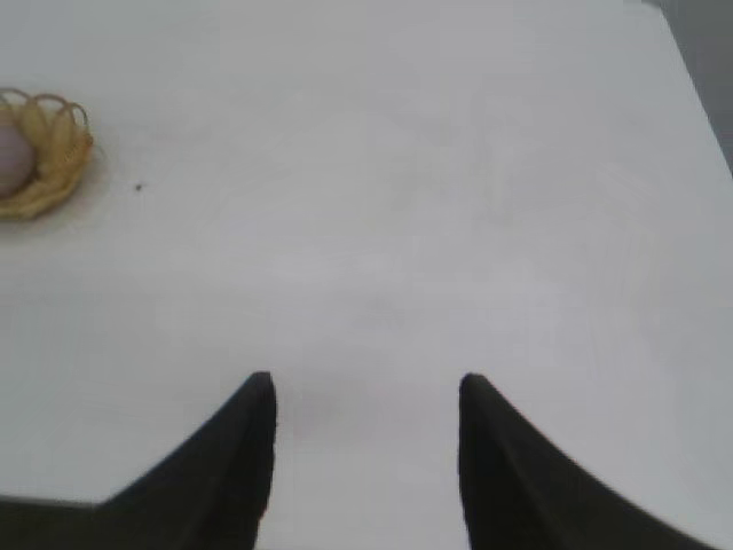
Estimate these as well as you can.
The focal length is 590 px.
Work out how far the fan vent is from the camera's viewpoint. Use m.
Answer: This photo doesn't show any fan vent.
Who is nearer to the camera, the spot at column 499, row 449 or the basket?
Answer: the spot at column 499, row 449
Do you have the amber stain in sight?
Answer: no
